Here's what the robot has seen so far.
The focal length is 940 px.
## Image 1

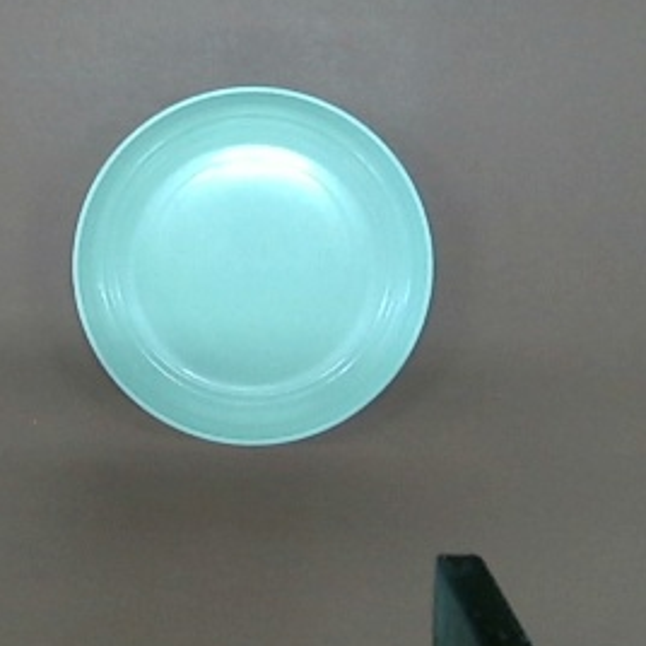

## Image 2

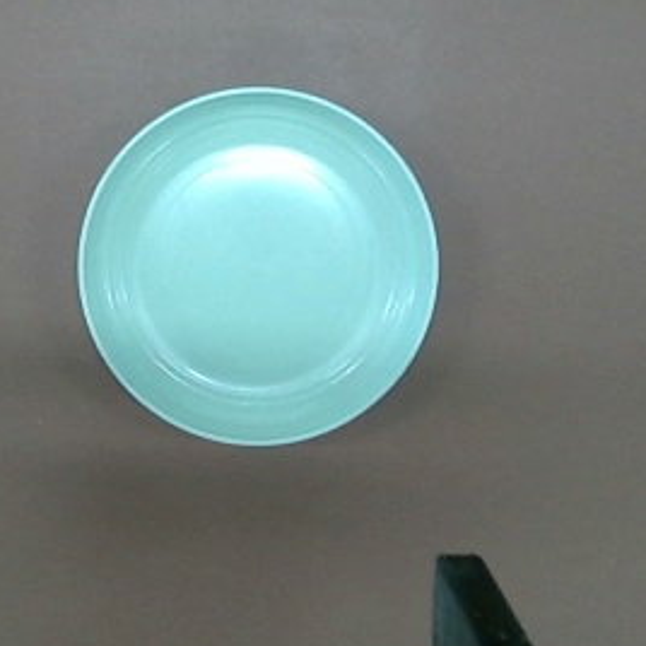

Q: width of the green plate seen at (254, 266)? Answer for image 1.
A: Looks like 19.9 cm.
